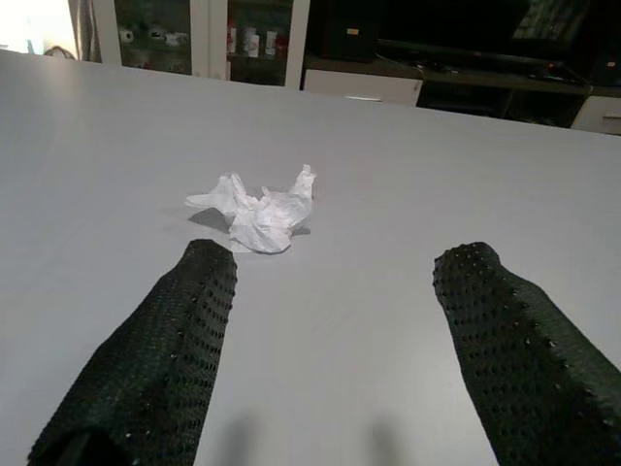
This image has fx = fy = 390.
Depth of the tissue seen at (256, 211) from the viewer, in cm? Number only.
29.1
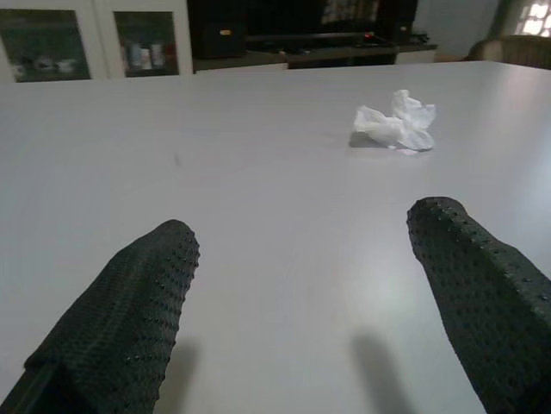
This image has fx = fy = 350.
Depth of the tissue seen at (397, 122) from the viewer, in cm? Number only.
34.9
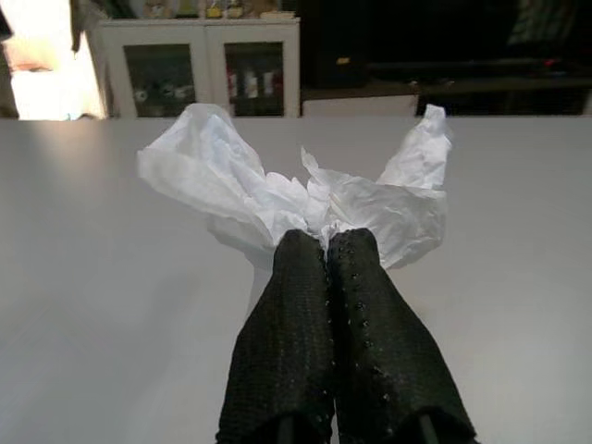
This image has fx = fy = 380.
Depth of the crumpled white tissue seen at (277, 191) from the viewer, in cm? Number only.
12.3
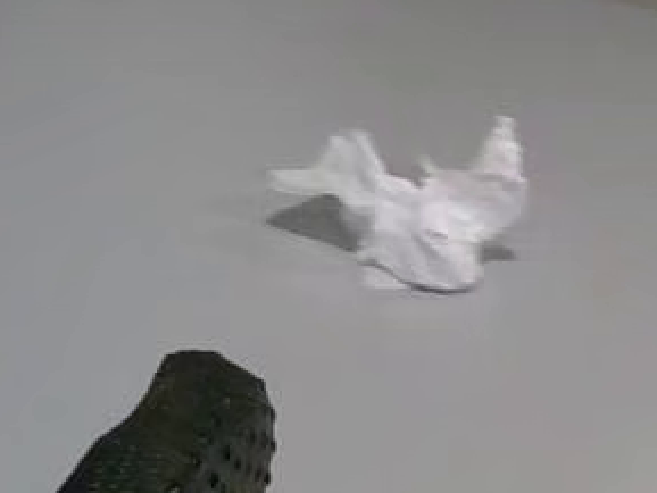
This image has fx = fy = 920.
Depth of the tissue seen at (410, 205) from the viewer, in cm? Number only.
33.4
